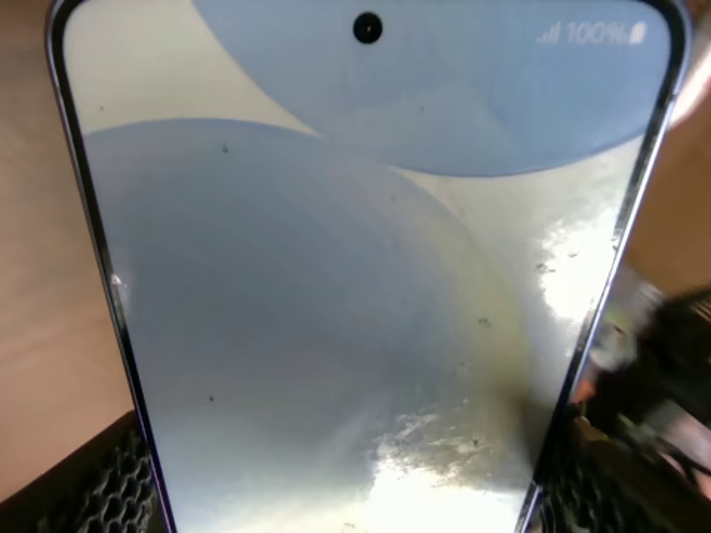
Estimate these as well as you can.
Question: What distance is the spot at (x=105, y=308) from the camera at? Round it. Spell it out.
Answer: twenty-two centimetres

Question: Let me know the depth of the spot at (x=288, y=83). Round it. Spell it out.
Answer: six centimetres

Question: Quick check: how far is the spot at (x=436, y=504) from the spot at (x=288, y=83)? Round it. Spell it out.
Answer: eight centimetres

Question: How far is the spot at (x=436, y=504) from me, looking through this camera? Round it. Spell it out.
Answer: nine centimetres

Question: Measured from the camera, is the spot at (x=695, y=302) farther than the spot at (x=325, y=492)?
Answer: yes

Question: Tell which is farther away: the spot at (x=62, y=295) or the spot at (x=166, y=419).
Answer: the spot at (x=62, y=295)

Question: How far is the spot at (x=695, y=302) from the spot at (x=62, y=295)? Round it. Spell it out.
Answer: forty-five centimetres

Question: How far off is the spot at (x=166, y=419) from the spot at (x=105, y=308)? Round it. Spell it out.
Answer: seventeen centimetres

